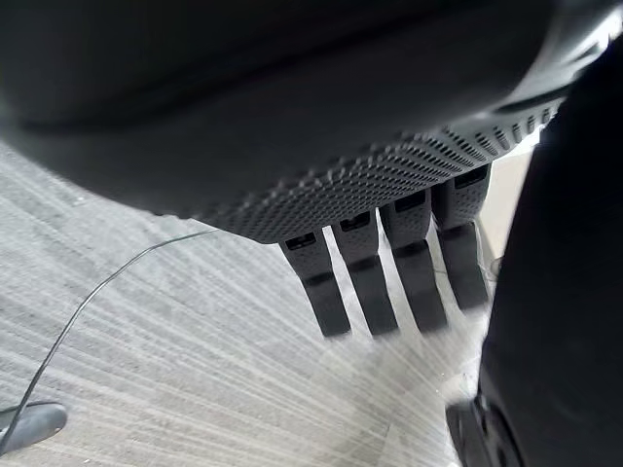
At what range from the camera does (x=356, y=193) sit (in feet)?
0.263

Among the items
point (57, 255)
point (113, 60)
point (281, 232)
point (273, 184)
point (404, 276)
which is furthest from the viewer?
point (57, 255)

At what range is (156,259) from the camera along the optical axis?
2.209 ft

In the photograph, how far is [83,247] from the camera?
1.887ft

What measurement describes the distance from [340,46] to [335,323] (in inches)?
5.07

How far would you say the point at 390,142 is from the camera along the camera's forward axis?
61 millimetres

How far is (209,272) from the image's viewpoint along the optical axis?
30.78 inches

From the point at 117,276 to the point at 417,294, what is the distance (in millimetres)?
693

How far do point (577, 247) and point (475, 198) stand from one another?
0.066m

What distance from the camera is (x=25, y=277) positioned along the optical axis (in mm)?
526

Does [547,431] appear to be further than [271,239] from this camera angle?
No

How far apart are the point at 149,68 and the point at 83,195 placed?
0.674 m

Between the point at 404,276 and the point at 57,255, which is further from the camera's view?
the point at 57,255

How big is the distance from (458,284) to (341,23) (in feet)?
0.408

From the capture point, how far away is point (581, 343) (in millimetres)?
56

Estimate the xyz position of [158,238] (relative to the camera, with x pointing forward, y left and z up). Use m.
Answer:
(0.665, 0.380, 0.015)

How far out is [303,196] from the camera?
73 millimetres

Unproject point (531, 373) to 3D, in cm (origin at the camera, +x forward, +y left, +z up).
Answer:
(6.8, -4.7, -2.9)

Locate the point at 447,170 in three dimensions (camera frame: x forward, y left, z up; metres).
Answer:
(0.085, -0.035, 0.022)

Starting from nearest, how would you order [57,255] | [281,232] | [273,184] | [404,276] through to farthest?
[273,184] → [281,232] → [404,276] → [57,255]

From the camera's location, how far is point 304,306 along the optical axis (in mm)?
1177

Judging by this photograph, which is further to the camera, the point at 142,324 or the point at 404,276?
the point at 142,324

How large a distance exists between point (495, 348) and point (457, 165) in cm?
5.1
